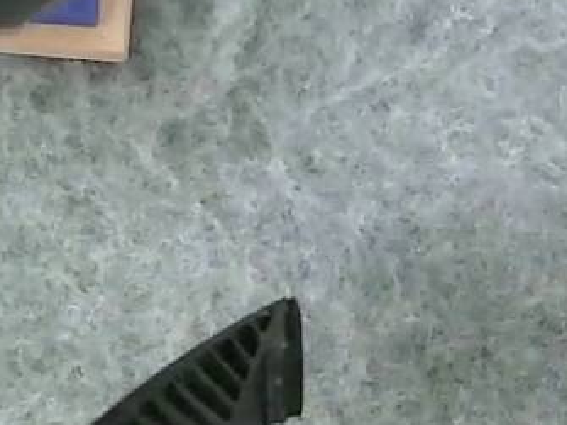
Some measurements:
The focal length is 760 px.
(1) What distance separates point (501, 180) from the camera in centimetres? Round it. Digits only.
Solution: 20
(2) which one closer to camera, point (48, 337) or point (173, 408)?
Solution: point (173, 408)
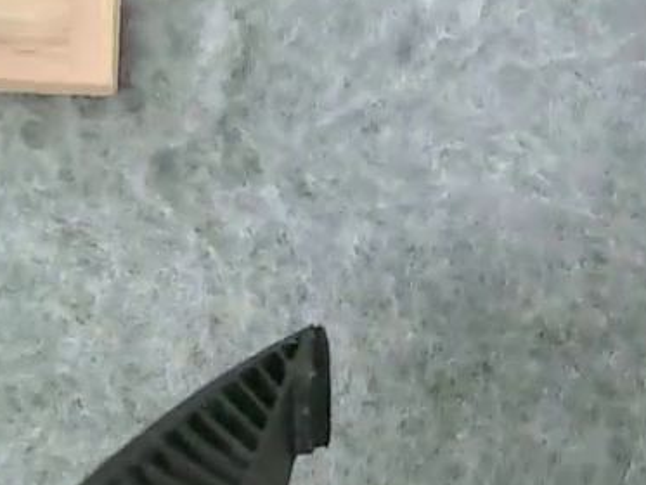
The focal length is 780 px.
(3) What distance separates point (319, 42) from the camera in centimetres? Round it. Digits only.
Solution: 21
